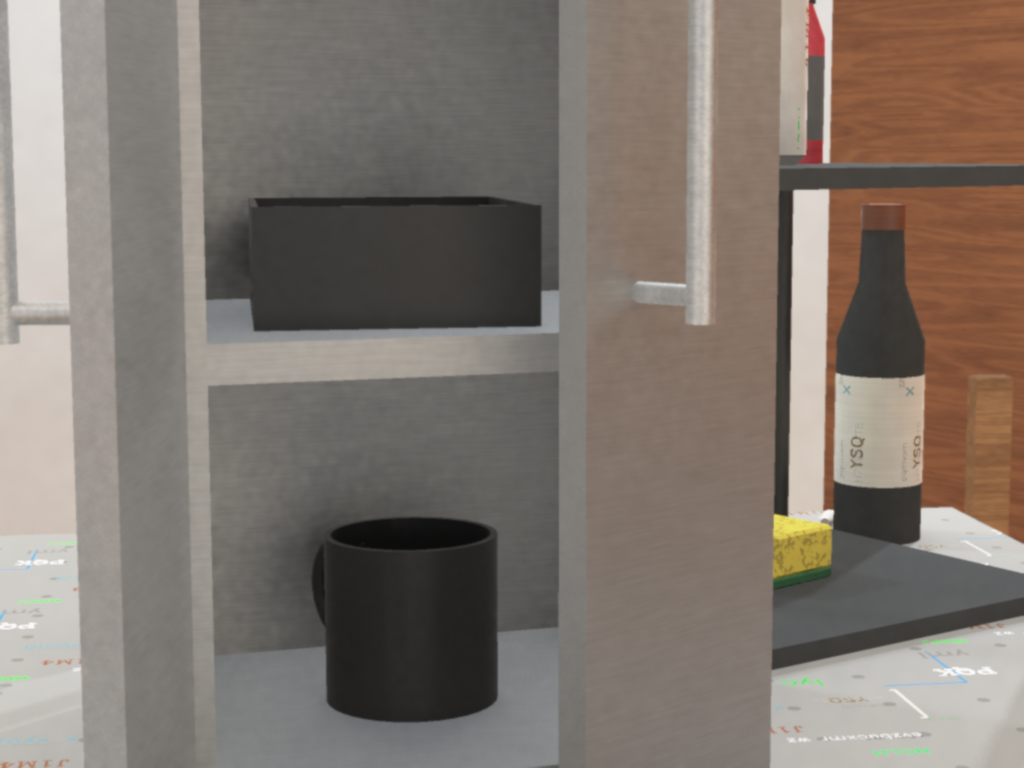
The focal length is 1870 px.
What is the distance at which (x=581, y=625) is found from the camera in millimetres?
703

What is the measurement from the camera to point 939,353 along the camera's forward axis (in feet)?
16.269

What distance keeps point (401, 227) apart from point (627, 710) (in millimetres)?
215

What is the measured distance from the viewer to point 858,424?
4.180ft

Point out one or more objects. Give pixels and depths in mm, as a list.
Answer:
- bin (394, 263): 769 mm
- bottle (880, 391): 1265 mm

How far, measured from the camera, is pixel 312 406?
37.27 inches

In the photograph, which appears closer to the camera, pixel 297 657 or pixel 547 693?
pixel 547 693

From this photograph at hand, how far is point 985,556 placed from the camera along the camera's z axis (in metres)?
1.244

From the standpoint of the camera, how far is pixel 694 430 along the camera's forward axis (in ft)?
2.419

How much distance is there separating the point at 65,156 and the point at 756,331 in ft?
0.982

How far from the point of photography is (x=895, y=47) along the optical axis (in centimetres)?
500.4

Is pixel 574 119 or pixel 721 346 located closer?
pixel 574 119

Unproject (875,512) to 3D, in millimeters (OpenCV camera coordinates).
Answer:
(248, 87, 1276)

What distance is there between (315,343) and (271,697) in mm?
222

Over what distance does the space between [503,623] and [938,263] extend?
162.55 inches

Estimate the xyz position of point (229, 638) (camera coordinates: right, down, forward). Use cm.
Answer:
(-14.3, 12.9, 94.8)

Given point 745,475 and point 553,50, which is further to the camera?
point 553,50

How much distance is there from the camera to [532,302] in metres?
0.779
